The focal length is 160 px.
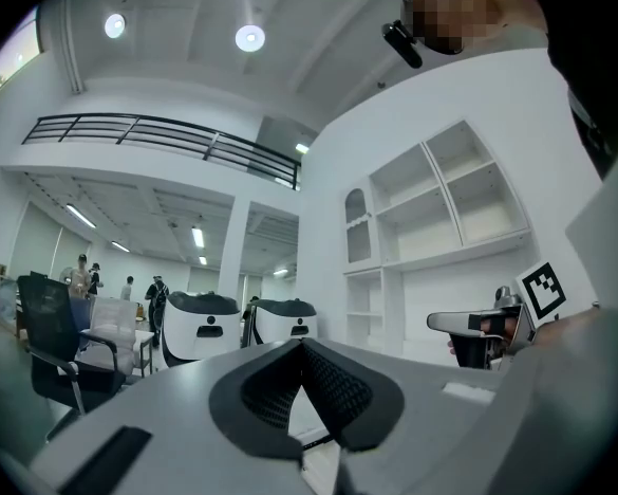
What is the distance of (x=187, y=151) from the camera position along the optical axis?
1.944 metres

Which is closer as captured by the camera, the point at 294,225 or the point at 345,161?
the point at 345,161

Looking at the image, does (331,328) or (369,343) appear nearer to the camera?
(369,343)

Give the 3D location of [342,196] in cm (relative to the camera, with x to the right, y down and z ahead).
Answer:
(26.9, -40.8, 123.1)

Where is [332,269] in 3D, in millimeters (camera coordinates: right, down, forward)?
(236, 218, 1590)

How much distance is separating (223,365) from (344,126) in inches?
100.75

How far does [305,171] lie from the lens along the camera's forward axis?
8.871 feet

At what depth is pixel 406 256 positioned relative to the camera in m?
0.951

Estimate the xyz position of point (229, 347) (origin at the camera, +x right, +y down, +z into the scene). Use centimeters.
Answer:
(-53.2, 67.2, 88.9)

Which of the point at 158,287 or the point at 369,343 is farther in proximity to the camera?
the point at 158,287

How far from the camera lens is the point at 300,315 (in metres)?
1.223

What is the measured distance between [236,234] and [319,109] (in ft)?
13.266

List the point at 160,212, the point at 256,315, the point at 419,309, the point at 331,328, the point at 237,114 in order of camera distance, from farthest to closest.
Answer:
the point at 237,114 > the point at 160,212 > the point at 331,328 > the point at 256,315 > the point at 419,309

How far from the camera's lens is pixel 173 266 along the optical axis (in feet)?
16.572

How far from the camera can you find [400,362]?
6.5 centimetres

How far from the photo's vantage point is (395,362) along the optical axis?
0.214 ft

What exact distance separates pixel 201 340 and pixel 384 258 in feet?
3.964

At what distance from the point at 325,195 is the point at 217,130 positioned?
237.6cm

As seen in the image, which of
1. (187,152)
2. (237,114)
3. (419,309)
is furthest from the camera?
(237,114)

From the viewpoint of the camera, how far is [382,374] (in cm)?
5.6

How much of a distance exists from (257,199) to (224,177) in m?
0.566

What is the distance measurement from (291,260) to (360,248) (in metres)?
4.507

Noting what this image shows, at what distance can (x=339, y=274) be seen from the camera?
4.845 ft
